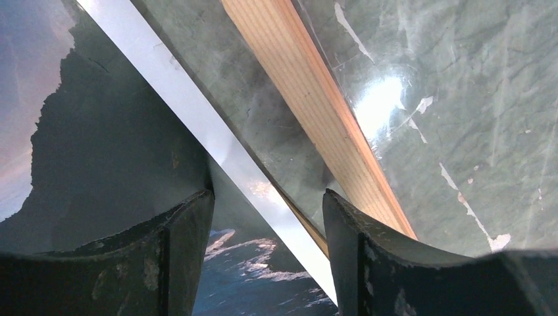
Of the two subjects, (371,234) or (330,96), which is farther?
(330,96)

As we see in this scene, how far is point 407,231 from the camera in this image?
173 millimetres

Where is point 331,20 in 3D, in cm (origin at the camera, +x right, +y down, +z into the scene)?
(2.1, -5.5, 11.2)

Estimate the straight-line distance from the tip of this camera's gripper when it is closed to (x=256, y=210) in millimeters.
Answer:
16

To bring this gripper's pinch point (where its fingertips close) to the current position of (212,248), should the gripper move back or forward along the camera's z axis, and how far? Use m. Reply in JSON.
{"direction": "forward", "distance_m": 0.025}

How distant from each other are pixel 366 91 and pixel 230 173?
77mm

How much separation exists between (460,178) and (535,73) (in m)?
0.060

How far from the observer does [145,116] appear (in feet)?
0.417

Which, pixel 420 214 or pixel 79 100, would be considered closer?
pixel 79 100

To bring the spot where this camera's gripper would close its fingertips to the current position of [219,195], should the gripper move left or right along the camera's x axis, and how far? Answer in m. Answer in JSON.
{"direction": "left", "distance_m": 0.026}

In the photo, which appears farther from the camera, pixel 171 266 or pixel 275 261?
pixel 275 261

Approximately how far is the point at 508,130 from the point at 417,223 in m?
0.071

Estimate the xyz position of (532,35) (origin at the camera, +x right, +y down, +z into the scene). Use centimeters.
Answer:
(10.7, -5.2, 11.8)

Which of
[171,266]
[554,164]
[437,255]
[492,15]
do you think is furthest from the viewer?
[554,164]

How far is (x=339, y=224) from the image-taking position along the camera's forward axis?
0.104 m

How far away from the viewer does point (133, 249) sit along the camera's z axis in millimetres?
71

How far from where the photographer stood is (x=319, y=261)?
18.3 cm

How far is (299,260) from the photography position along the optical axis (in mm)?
182

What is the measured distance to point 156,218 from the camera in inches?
3.95

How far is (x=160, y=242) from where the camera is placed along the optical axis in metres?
0.082

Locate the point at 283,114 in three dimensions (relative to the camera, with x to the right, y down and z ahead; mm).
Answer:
(3, -21, 133)

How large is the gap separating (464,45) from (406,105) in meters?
0.032

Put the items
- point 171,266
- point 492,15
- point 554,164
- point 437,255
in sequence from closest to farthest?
point 437,255
point 171,266
point 492,15
point 554,164

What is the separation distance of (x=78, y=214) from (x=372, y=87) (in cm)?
16.7

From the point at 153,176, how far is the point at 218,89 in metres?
0.057

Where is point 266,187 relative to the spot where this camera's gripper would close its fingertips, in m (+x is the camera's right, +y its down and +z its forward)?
(0.000, -0.003, 0.003)

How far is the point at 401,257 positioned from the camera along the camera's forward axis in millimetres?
63
